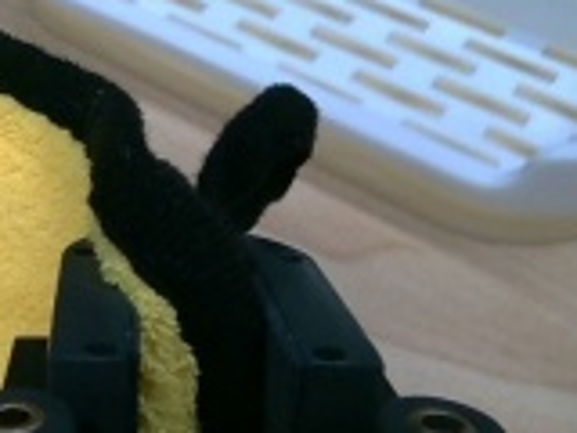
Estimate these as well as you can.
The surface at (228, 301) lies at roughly 84mm from the camera.
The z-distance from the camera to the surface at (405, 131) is 176mm.
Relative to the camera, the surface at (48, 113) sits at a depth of 109mm.
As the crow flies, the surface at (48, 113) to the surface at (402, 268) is 87mm.
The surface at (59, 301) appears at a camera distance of 83mm.
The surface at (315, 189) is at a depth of 180mm.
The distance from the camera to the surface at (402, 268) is 169mm.
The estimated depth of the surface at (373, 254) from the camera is 171mm.
